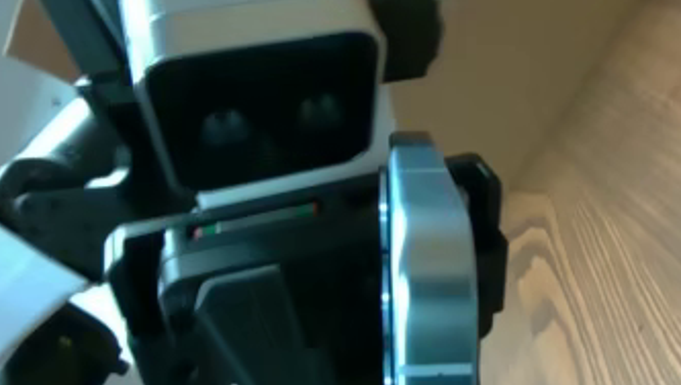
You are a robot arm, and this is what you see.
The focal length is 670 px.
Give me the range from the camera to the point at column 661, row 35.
roughly 28.8 in
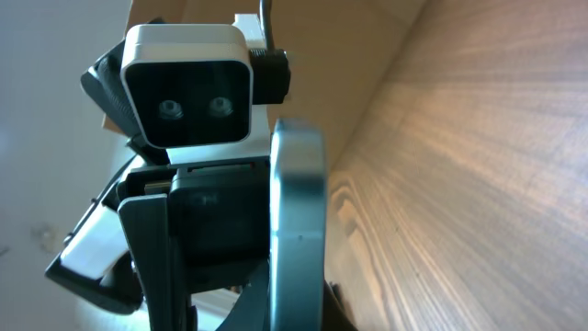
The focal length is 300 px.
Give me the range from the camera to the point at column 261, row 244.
roughly 5.9 in
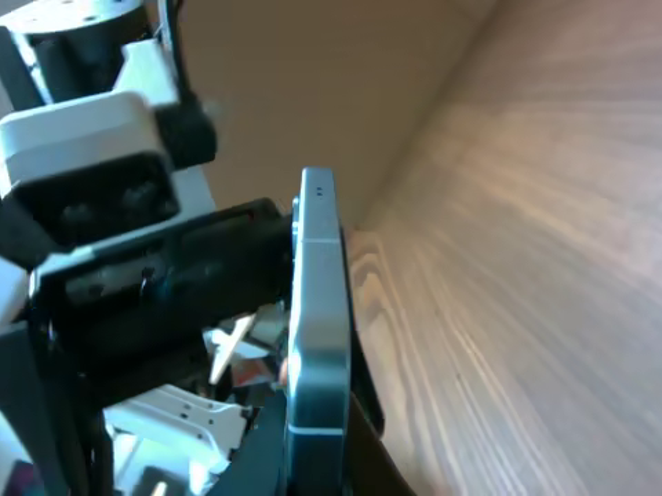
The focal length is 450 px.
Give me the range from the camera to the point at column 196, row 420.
roughly 17.9 in
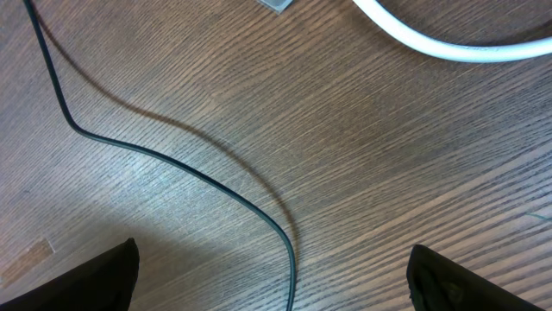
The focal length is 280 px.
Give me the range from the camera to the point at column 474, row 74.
roughly 5.9 in
